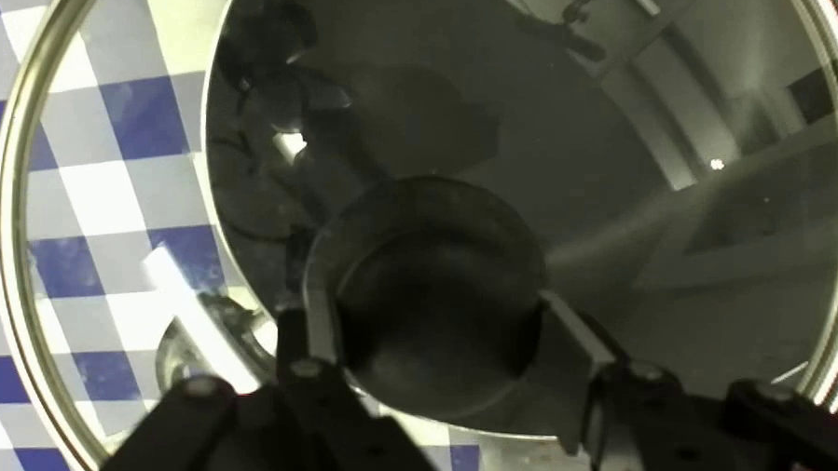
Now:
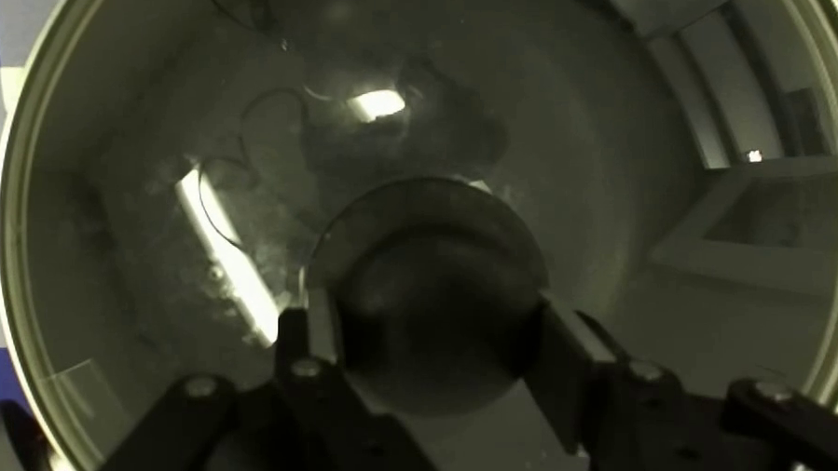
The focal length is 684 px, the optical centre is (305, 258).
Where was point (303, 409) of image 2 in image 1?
on the gripper
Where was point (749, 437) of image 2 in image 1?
on the gripper
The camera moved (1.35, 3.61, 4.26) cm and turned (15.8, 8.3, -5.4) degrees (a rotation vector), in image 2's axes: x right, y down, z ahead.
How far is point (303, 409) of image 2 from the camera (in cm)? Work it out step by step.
Match in image 1: it moves with the camera, so can't triangulate
Depth ≈ 11.3 cm
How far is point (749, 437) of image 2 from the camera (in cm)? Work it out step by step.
Match in image 1: it moves with the camera, so can't triangulate
Depth ≈ 11.6 cm
